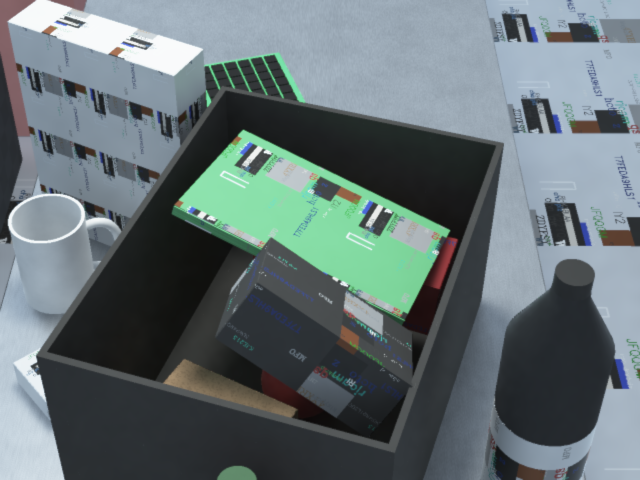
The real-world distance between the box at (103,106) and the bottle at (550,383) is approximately 566 millimeters.
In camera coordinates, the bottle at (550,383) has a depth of 901 millimeters.
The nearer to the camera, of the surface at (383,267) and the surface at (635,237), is the surface at (383,267).
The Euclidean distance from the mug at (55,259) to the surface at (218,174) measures 234 millimeters.
